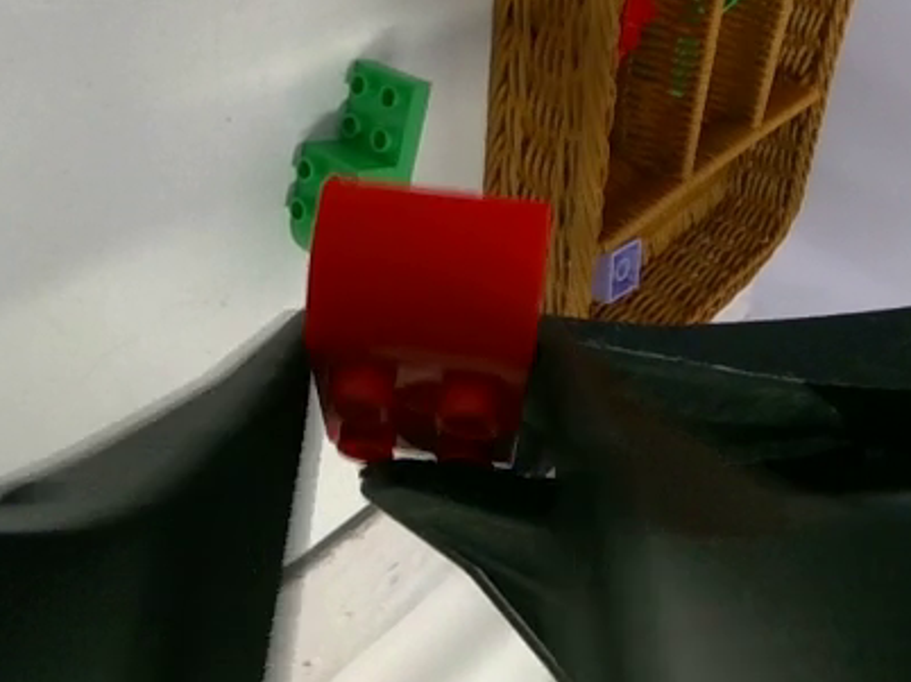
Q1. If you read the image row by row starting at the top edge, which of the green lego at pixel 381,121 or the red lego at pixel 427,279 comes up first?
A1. the green lego

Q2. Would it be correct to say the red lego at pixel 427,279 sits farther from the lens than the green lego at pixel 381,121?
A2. no

